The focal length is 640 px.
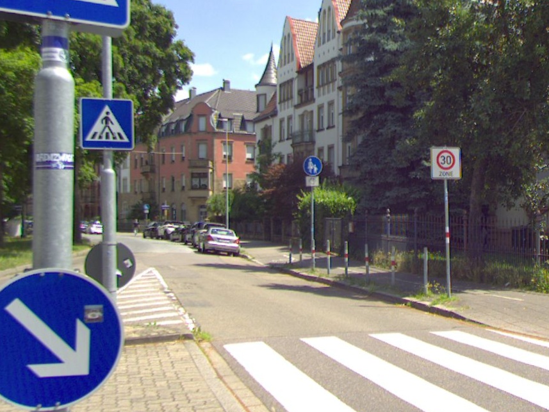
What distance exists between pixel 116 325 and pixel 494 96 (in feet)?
32.0

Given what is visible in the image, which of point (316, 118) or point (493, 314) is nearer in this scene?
point (493, 314)

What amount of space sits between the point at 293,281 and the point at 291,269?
3.36 metres

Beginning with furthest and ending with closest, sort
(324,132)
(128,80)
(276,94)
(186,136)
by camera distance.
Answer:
(186,136) → (276,94) → (324,132) → (128,80)

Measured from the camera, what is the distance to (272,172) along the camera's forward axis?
38852 millimetres

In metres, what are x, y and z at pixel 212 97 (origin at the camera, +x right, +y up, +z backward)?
(-7.21, 12.62, -80.06)

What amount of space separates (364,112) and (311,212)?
8.38 metres

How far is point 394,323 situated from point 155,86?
35.9 m

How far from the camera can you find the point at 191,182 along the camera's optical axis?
76742 millimetres

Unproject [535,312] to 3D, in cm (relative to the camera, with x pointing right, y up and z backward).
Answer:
(434, -171, -1005)

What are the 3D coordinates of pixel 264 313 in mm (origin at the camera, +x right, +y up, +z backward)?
(-131, -1688, -10468)

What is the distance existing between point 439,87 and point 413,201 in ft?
22.7

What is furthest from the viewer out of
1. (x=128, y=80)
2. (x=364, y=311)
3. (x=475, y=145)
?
(x=128, y=80)

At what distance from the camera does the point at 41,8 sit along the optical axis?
294 cm

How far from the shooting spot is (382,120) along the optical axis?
22.8 m

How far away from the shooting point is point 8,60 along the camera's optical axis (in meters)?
22.3

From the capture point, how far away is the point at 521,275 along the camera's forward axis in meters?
13.4

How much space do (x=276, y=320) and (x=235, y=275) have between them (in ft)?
30.6

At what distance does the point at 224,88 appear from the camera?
268 ft

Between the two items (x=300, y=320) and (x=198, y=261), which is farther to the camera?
(x=198, y=261)

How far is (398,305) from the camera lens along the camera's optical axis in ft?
39.0

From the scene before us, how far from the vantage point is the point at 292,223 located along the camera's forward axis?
36.7 meters

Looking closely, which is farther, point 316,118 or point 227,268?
point 316,118
